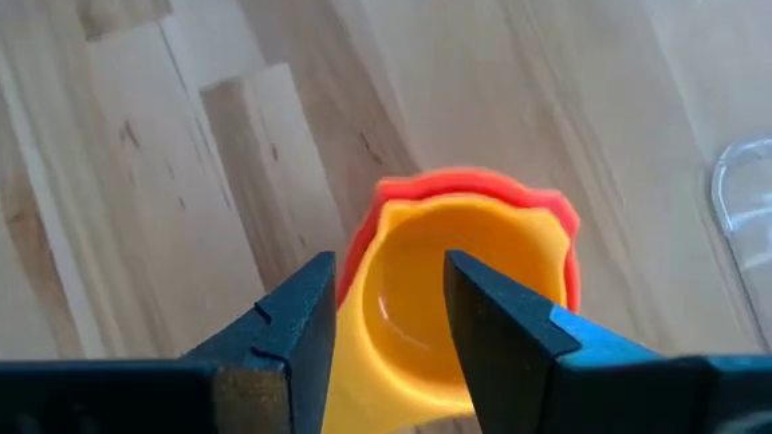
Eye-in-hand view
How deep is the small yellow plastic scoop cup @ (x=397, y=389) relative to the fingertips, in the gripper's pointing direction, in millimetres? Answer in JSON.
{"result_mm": 16}
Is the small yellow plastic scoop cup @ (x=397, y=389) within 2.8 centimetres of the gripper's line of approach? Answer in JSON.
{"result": false}
